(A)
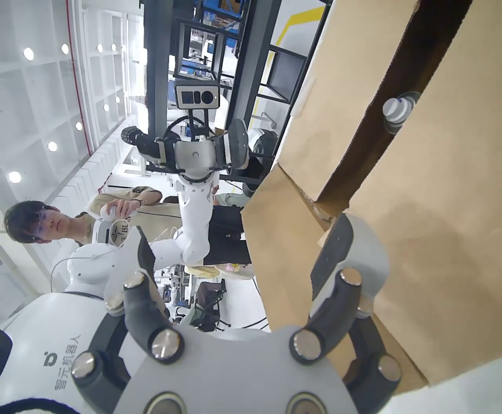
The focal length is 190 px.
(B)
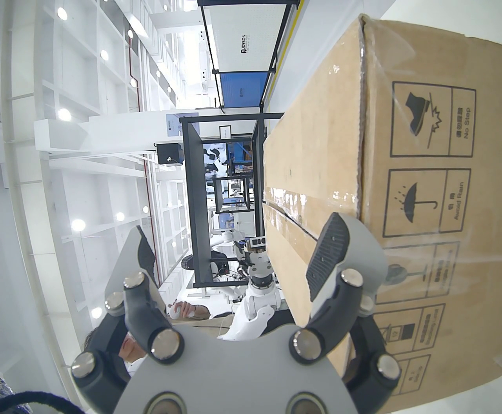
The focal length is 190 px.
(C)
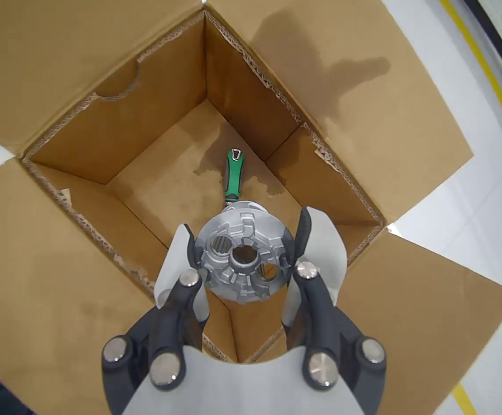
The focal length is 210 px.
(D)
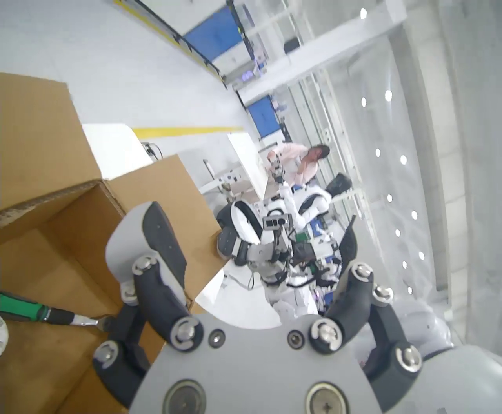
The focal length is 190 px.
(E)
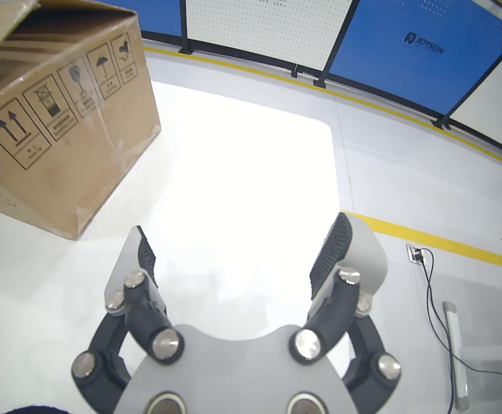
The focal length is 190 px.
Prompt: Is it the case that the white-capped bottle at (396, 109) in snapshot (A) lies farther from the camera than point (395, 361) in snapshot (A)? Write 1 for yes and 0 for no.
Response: 1

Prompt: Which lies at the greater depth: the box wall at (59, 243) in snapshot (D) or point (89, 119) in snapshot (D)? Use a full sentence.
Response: Of the box wall at (59, 243) in snapshot (D) and point (89, 119) in snapshot (D), the one with the larger depth is point (89, 119) in snapshot (D).

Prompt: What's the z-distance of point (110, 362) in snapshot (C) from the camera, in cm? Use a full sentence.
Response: Point (110, 362) in snapshot (C) has a depth from the camera of 6.3 cm.

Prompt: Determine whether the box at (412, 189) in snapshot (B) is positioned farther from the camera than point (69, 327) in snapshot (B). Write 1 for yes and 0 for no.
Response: 0

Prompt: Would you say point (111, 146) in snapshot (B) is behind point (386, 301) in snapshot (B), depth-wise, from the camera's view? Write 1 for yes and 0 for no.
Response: 1

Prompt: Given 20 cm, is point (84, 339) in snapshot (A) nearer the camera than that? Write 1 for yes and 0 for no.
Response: 0

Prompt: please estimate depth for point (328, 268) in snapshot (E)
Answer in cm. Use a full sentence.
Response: In camera coordinates, point (328, 268) in snapshot (E) has a depth of 8.6 cm.

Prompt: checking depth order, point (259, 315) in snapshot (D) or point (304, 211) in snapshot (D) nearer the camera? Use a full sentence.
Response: Comparing how far point (259, 315) in snapshot (D) and point (304, 211) in snapshot (D) are from the camera, the nearer is point (304, 211) in snapshot (D).

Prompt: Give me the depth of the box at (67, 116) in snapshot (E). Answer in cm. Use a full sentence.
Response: The range from the camera to the box at (67, 116) in snapshot (E) is 16.9 cm.

